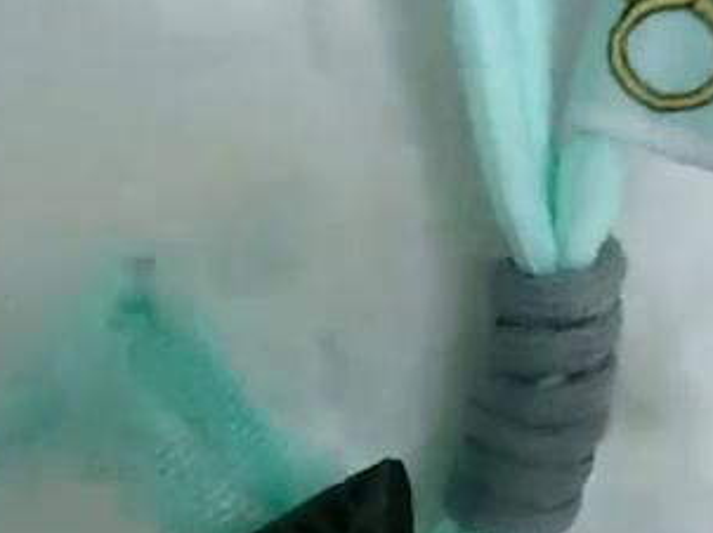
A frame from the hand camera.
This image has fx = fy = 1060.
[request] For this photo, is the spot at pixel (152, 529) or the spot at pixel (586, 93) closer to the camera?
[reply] The spot at pixel (586, 93).
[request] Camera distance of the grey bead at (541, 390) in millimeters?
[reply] Approximately 139 mm.
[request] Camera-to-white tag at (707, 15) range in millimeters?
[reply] Approximately 126 mm.
